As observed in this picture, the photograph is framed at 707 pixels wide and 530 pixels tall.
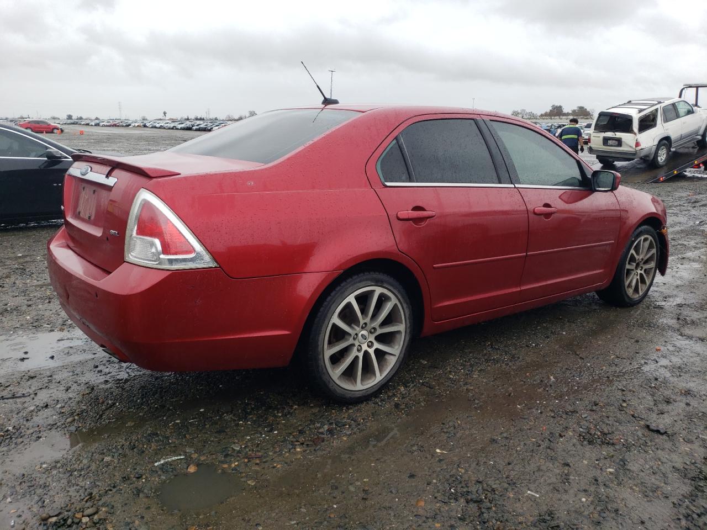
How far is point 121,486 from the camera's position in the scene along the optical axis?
249cm

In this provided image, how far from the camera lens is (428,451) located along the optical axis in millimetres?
2801

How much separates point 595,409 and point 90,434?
8.50 feet

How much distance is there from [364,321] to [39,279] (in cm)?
399

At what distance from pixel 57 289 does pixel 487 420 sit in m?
2.39

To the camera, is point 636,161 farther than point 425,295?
Yes

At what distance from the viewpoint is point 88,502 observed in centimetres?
237

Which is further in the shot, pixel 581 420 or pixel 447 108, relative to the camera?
pixel 447 108

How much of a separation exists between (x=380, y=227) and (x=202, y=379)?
1418mm

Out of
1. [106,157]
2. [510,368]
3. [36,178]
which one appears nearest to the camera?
[106,157]

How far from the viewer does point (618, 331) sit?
450 centimetres

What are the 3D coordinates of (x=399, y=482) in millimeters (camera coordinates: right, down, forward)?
(196, 923, 2555)

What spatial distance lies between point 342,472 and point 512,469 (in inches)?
29.6

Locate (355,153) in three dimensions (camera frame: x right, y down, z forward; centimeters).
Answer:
(1, -59, 318)

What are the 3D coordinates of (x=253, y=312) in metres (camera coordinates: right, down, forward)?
(-0.46, 0.22, 2.77)

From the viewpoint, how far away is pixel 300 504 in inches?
94.5

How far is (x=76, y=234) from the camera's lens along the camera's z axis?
10.4 feet

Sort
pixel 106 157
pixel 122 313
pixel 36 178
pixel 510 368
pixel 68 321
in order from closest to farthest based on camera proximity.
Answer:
pixel 122 313 < pixel 106 157 < pixel 510 368 < pixel 68 321 < pixel 36 178

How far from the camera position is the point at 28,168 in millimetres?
7824

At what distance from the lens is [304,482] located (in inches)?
100

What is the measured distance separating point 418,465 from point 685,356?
236cm

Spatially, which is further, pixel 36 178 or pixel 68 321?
pixel 36 178

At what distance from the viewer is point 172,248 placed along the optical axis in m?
2.56
